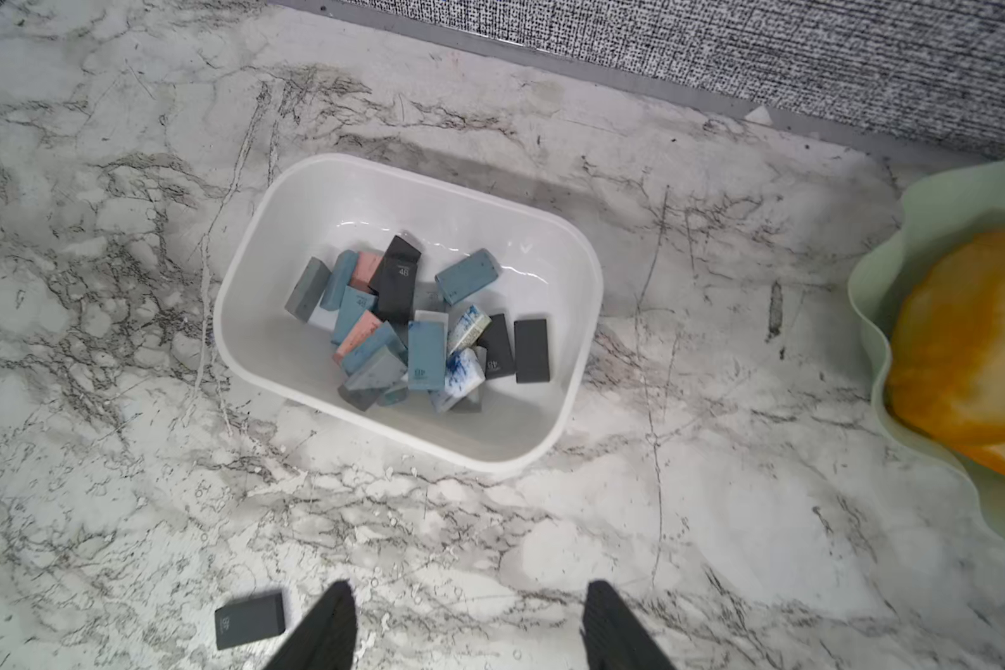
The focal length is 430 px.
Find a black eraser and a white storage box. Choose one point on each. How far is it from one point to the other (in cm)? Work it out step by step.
Black eraser: pixel (249, 619), depth: about 30.2 cm
White storage box: pixel (404, 197), depth: about 32.3 cm
Difference across the image: about 30.6 cm
Depth difference = 32.3 - 30.2 = 2.1 cm
Straight-line distance = sqrt(difference across the image^2 + depth difference^2) = sqrt(30.6^2 + 2.1^2) = 30.7 cm
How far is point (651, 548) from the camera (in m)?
0.30
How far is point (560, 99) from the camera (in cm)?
38.9
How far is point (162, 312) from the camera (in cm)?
37.2
